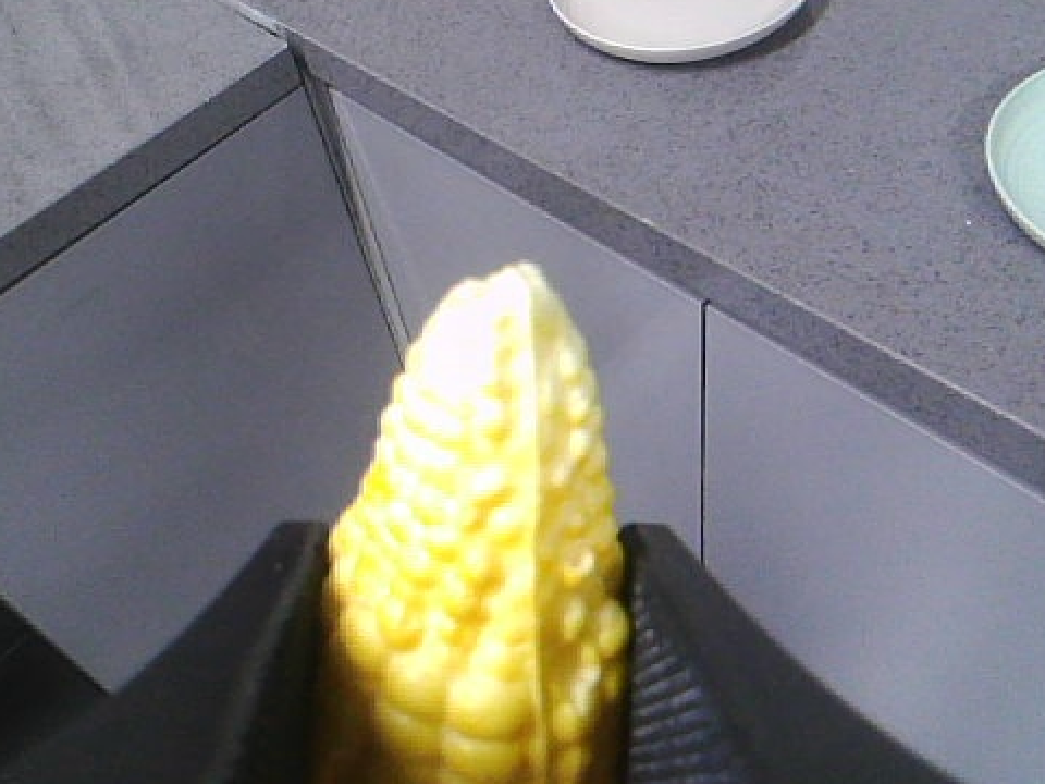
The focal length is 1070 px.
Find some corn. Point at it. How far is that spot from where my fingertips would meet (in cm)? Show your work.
Where the fingertips would meet: at (479, 603), depth: about 12.0 cm
Corn: at (473, 663), depth: about 9.9 cm
Ahead = object depth - fingertip depth = 9.9 - 12.0 = -2.1 cm
Right of the fingertips: about -0.1 cm
Down from the fingertips: about 0.0 cm
Distance = sqrt(ahead^2 + right^2 + down^2) = sqrt((-2.1)^2 + (-0.1)^2 + 0.0^2) = 2.1 cm
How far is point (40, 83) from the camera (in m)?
0.875
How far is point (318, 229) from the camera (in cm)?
101.3
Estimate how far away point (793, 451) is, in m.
0.728
